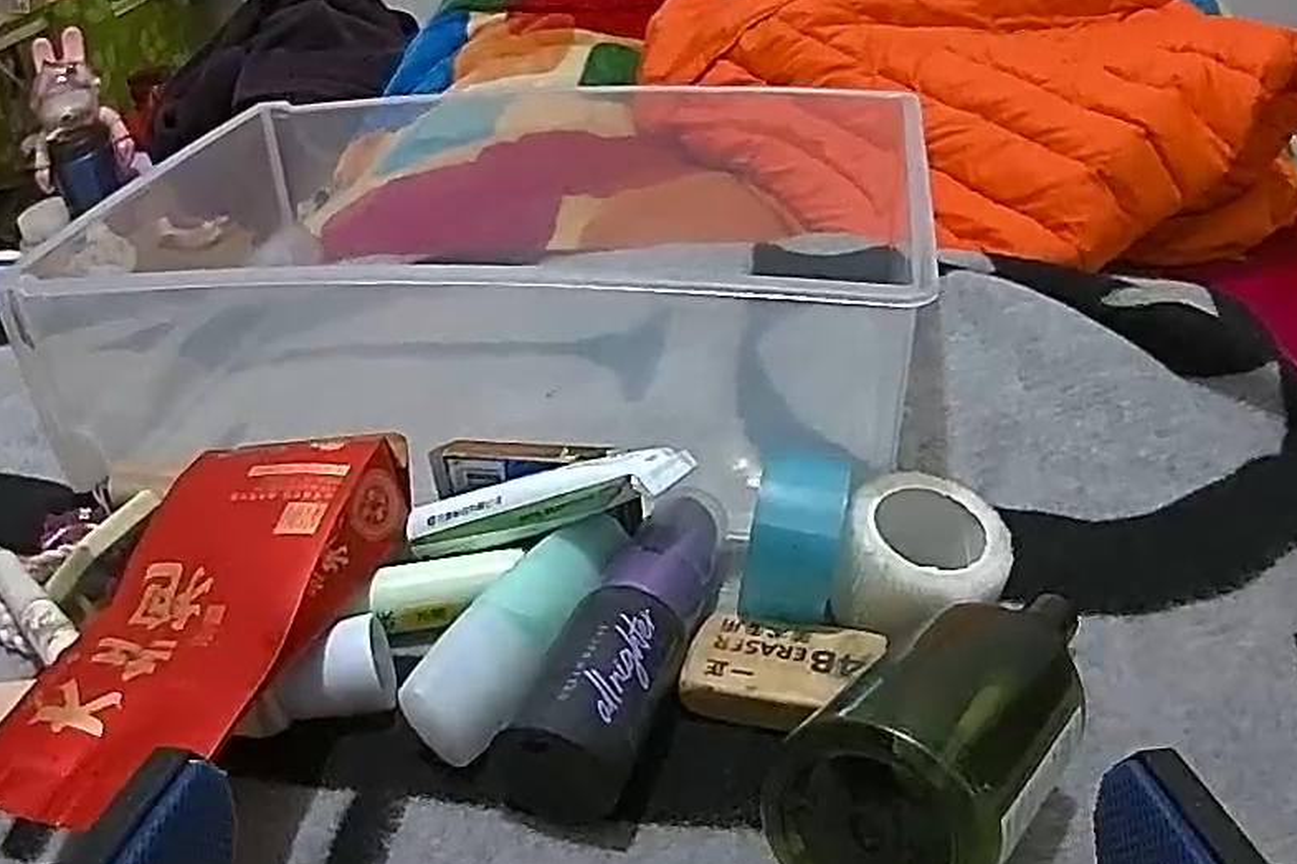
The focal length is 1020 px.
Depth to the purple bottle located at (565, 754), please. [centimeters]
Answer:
17.5 cm.
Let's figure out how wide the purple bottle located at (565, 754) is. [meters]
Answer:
0.023 m.
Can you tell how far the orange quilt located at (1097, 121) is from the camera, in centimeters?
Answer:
51.8 cm.
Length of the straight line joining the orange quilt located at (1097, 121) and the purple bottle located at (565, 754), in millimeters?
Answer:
502 mm.
